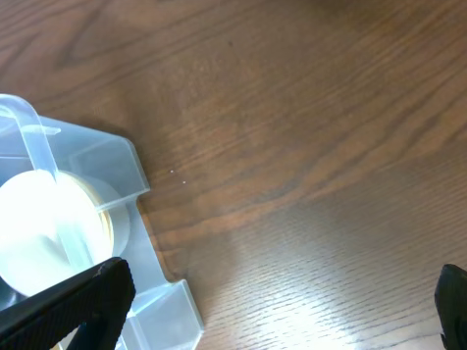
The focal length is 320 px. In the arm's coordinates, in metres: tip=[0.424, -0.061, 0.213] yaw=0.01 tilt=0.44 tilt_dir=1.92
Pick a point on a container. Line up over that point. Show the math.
Container: pixel (4, 115)
Going straight down, the gripper lands at: (315, 203)
Error right in the image ~ -0.216 m
Error up in the image ~ 0.072 m
Image right, in the arm's axes = (cos(yaw), sin(yaw)) = (cos(0.01), sin(0.01)) = (1.000, 0.010)
Image up, in the arm's axes = (-sin(yaw), cos(yaw)) = (-0.010, 1.000)
Move = error right * image right + error up * image up = -0.216 * (1.000, 0.010) + 0.072 * (-0.010, 1.000) = (-0.217, 0.070) m
Target = tip + move = (0.424, -0.061) + (-0.217, 0.070) = (0.207, 0.009) m
Length of the move = sqrt((-0.217)**2 + 0.070**2) = 0.228 m
Lined up to begin with (within 0.02 m)? 0.228 >= 0.02, so no
